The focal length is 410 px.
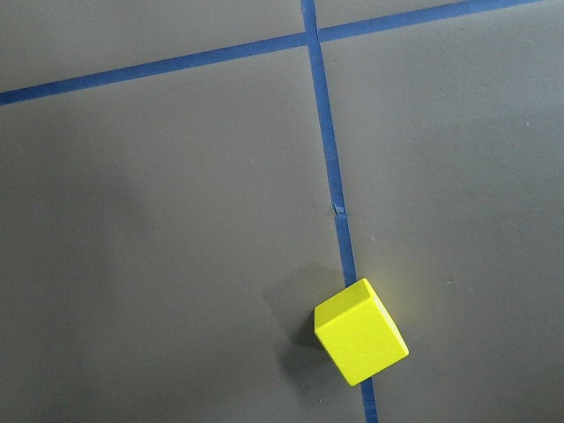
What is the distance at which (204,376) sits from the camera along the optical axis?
344 mm

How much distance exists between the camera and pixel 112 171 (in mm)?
329

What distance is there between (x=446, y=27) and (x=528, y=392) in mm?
293

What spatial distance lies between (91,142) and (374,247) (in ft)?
0.789

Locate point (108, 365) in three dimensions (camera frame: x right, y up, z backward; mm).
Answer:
(-148, -129, -348)

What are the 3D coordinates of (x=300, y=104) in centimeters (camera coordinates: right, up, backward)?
(1.4, 8.4, -31.4)

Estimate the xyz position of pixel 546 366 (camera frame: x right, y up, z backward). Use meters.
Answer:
(0.211, -0.121, -0.325)

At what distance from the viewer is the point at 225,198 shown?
1.069 ft

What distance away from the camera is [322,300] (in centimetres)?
33.0

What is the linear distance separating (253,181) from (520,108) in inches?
8.17

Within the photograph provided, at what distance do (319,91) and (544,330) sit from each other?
257mm

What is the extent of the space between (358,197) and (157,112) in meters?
0.171

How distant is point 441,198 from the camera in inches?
12.41

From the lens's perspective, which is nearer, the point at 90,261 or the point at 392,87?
the point at 392,87

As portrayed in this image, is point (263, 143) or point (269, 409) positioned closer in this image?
point (263, 143)

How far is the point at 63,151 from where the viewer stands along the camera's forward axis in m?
0.329

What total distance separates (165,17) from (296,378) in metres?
0.305

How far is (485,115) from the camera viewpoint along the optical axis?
12.06 inches

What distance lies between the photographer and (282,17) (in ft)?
1.009

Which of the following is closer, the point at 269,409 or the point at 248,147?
the point at 248,147

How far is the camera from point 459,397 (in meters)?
0.332
